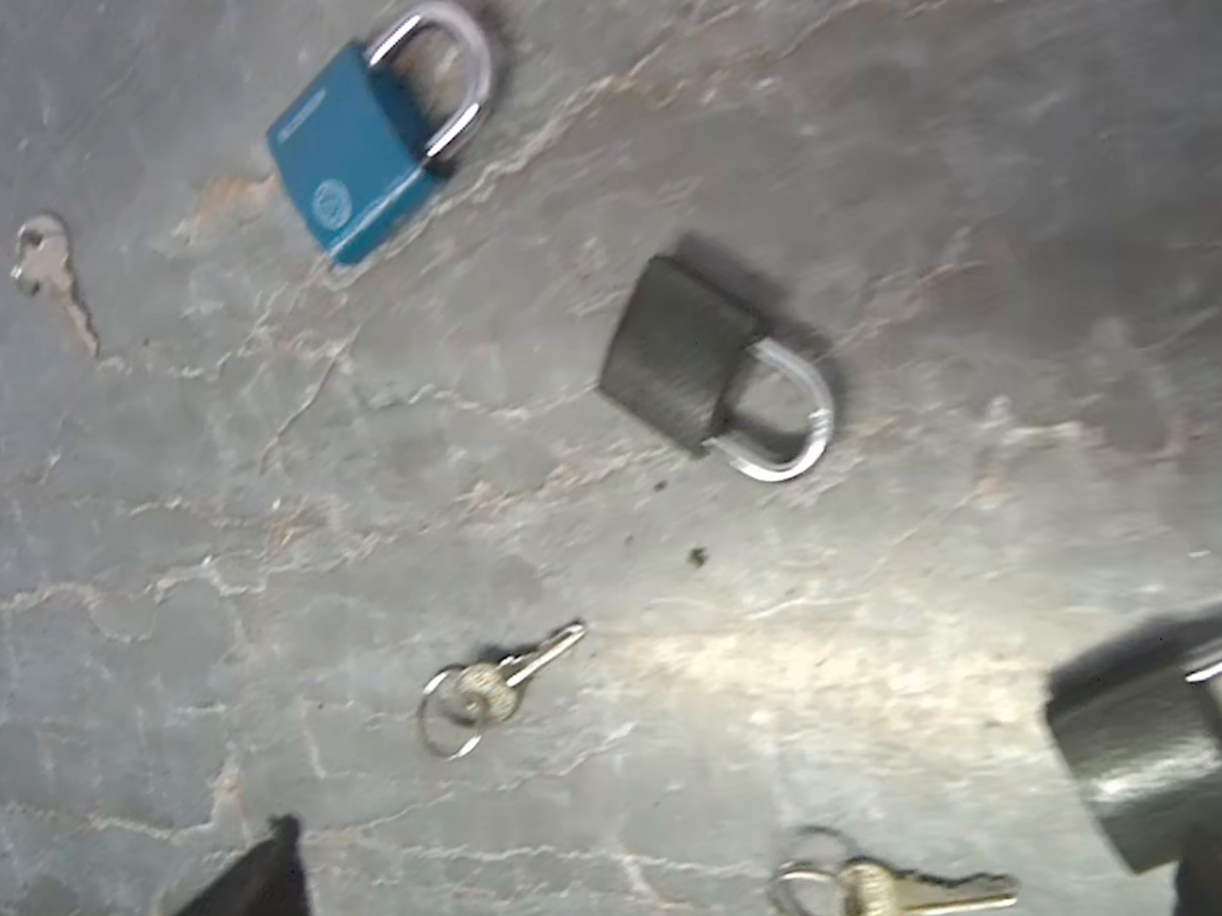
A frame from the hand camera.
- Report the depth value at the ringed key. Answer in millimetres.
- 228 mm
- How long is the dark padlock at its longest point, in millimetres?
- 50 mm
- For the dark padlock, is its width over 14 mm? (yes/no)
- yes
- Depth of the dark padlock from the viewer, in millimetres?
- 187 mm
